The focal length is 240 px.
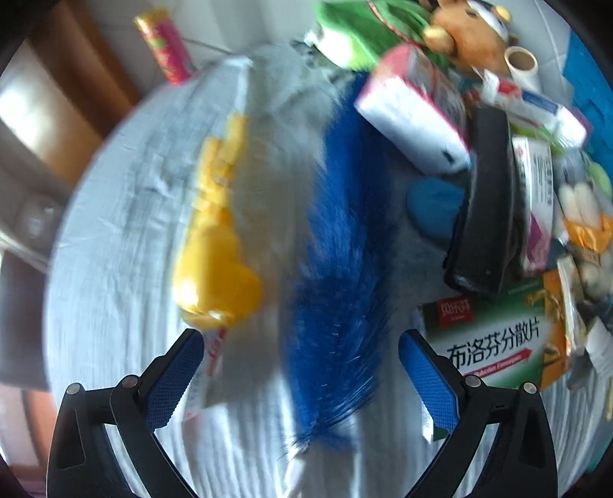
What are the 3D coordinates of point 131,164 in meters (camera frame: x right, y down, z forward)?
(-0.199, -0.113, 0.205)

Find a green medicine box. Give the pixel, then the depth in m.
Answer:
(494, 337), 0.099 m

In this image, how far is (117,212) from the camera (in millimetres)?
183

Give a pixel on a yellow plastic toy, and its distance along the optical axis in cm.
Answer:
(217, 261), 9.9 cm

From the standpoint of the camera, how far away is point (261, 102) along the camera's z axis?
0.673 ft

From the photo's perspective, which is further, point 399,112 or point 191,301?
point 399,112

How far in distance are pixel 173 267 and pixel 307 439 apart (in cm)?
14.5

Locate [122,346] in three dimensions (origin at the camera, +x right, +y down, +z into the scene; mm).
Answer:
(-143, 67, 138)

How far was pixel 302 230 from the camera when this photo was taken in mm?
153

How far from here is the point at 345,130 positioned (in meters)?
0.126

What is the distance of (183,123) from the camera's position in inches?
8.44

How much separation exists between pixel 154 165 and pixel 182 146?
0.118ft

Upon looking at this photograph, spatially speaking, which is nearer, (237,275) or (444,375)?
(444,375)

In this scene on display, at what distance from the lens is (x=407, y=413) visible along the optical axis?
109mm

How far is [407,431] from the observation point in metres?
0.105

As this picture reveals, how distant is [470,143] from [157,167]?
27.1 centimetres

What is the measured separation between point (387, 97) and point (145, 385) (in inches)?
7.57

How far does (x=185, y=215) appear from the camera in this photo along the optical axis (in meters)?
0.168

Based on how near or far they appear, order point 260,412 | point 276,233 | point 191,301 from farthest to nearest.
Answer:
point 276,233, point 260,412, point 191,301
